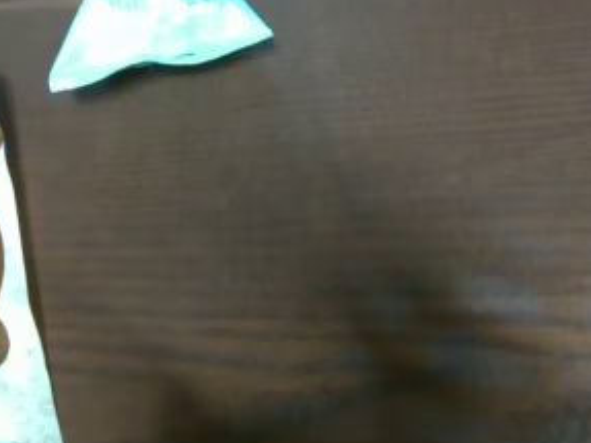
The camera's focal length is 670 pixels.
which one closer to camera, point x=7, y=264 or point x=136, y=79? Point x=7, y=264
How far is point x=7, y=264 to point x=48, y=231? Approx. 2.1 cm
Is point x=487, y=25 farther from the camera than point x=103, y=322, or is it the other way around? Point x=487, y=25
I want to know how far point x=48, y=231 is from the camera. Approx. 24.3 cm
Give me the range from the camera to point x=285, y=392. Approx. 20.6 cm
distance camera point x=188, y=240 Approx. 23.6 cm
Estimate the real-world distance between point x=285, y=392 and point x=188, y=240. Approx. 6.5 cm
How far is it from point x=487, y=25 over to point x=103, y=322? Approx. 18.3 cm
